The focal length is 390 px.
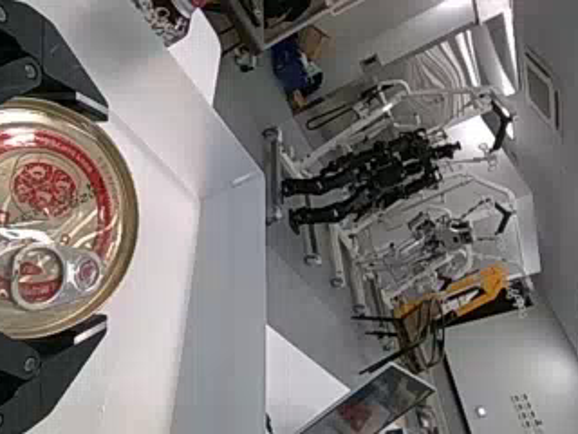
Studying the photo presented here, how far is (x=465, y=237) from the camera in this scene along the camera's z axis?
142.10 inches

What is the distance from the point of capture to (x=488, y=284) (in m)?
4.817

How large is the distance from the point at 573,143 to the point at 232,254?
4953mm

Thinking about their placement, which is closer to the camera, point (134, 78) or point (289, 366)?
point (134, 78)

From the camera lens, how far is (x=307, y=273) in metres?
3.115

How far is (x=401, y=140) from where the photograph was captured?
283.5 cm

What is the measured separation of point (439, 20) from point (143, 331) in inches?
195.02

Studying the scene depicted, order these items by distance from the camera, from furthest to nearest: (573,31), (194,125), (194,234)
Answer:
(573,31)
(194,234)
(194,125)

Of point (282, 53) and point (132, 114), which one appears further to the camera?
point (282, 53)

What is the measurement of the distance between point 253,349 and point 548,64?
4910 mm

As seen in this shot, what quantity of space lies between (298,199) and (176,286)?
304.8 cm

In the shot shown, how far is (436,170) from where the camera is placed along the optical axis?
2.922 metres

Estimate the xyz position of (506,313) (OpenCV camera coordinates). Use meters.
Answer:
(3.885, 1.729, 7.102)

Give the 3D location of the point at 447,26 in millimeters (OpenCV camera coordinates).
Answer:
(1739, -2104, 4344)

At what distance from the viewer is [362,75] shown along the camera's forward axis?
4724mm

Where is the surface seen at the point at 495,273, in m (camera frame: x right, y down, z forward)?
(2.488, 0.686, 4.787)

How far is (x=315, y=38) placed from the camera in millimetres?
4342

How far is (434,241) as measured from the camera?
389.6 cm

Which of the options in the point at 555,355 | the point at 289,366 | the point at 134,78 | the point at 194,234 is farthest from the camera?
the point at 555,355

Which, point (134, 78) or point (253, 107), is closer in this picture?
point (134, 78)

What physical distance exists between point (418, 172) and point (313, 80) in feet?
7.322

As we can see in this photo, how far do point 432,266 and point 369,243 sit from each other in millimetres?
756

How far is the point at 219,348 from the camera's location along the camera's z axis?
1.076 feet
